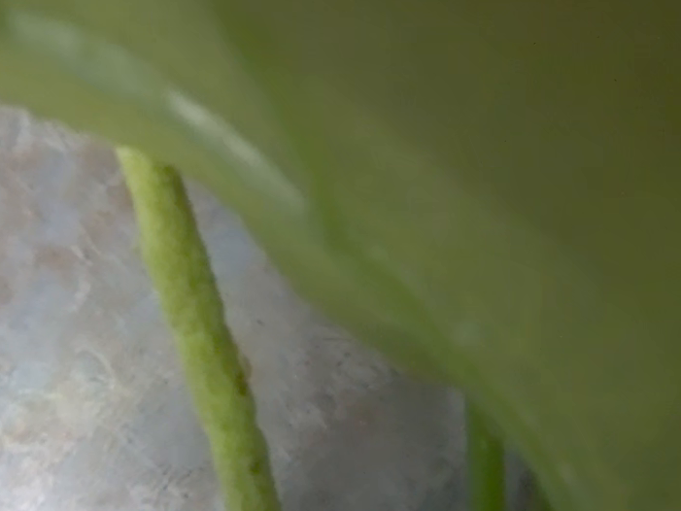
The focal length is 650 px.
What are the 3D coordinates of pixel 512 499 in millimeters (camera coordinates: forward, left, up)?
(98, -26, -35)

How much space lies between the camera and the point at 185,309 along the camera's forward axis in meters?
0.091

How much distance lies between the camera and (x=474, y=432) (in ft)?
0.319

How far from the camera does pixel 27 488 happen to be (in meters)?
0.092

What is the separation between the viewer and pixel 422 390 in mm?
96

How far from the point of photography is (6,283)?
0.294ft

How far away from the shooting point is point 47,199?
0.293 feet

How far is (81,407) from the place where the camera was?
9.2 cm

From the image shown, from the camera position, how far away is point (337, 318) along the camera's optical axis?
93 millimetres

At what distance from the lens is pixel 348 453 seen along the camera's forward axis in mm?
96
